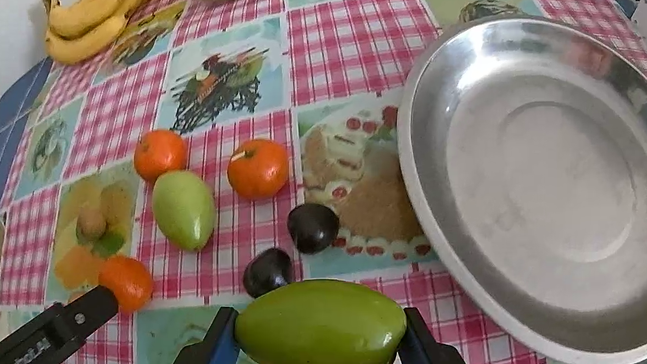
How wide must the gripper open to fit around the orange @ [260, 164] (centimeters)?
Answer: Around 3.4 centimeters, I'd say.
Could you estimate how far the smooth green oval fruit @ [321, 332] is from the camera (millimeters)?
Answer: Approximately 94 millimeters.
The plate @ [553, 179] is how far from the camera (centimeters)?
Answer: Around 16.6 centimeters.
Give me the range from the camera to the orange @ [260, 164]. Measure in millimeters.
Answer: The depth is 181 millimeters.
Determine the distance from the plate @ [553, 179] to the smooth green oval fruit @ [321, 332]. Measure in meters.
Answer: My estimate is 0.171 meters.
